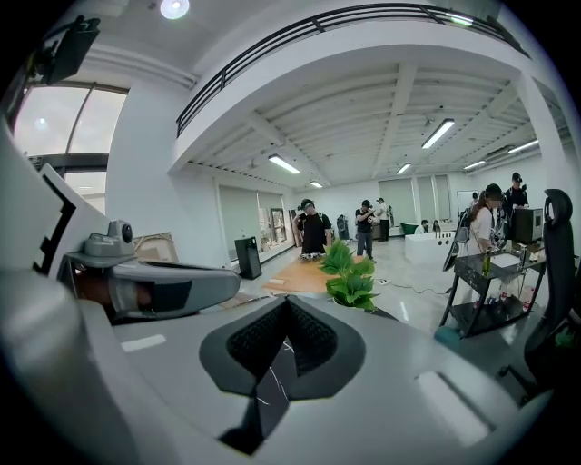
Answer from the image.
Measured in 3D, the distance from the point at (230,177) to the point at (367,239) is 12.9 ft.
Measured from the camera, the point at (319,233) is 7.0 ft away.
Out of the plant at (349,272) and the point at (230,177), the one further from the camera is the point at (230,177).
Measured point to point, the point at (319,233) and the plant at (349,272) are 5.7 ft apart.
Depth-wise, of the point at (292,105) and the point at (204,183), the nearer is the point at (292,105).
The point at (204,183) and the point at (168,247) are 5.4 ft apart.
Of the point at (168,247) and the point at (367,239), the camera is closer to the point at (168,247).
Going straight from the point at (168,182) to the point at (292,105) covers 8.4 ft.
